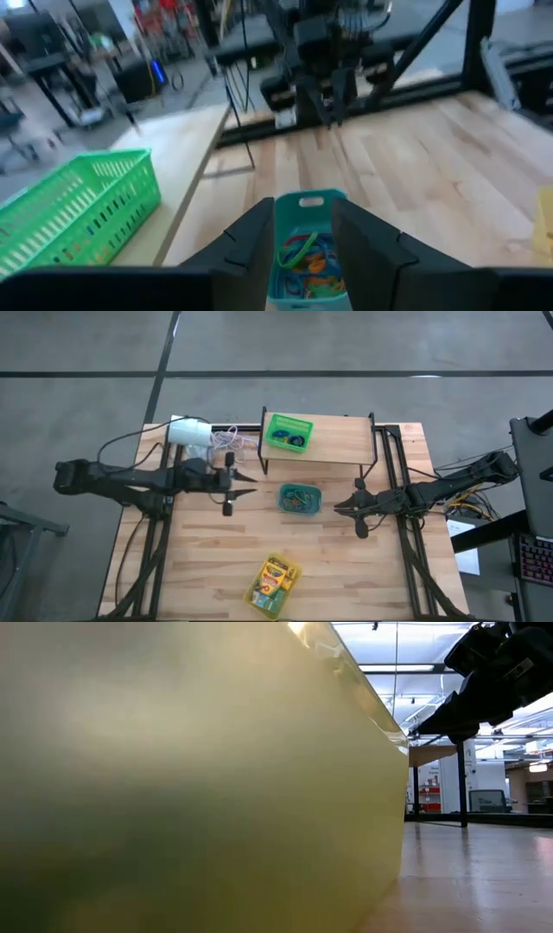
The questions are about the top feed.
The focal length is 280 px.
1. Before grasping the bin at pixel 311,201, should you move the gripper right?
yep
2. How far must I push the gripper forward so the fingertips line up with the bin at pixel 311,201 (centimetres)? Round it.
26 cm or so.
